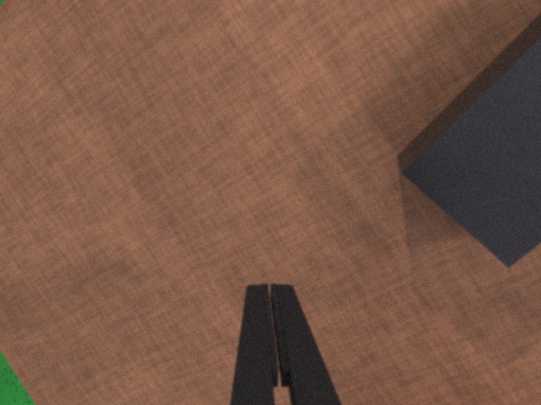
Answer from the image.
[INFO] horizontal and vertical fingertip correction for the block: right by 7 centimeters, then up by 4 centimeters
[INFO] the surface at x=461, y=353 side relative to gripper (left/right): right
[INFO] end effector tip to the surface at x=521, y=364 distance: 12 centimeters
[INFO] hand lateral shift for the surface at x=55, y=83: left by 10 centimeters
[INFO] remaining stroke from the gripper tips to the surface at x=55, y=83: 10 centimeters
